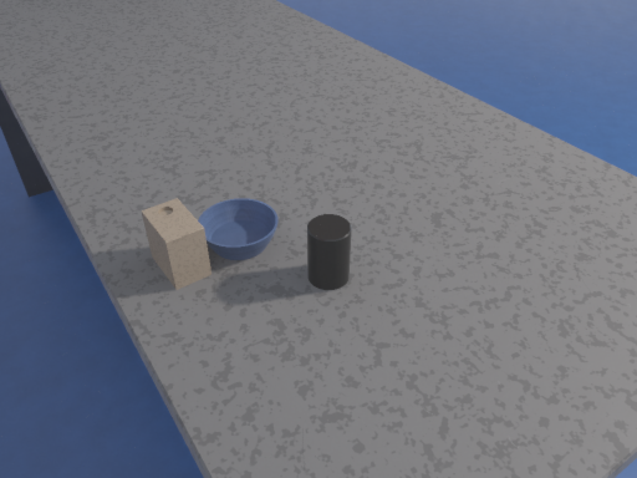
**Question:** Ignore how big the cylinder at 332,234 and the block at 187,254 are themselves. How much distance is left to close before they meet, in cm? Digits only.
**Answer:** 10

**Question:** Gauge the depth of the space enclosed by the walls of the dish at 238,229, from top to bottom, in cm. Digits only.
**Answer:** 2

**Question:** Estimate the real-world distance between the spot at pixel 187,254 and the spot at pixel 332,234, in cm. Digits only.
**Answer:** 14

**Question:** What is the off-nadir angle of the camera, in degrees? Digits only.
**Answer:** 51

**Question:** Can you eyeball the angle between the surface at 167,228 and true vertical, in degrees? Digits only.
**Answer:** 90

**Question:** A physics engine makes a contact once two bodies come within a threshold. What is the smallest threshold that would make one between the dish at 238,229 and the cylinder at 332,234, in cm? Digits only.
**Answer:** 5

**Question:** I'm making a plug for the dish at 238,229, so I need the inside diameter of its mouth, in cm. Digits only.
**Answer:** 8

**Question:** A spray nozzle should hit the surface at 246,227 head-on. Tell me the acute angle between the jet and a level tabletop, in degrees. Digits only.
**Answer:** 89

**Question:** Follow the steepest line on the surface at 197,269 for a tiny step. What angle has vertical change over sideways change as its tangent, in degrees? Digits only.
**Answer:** 90

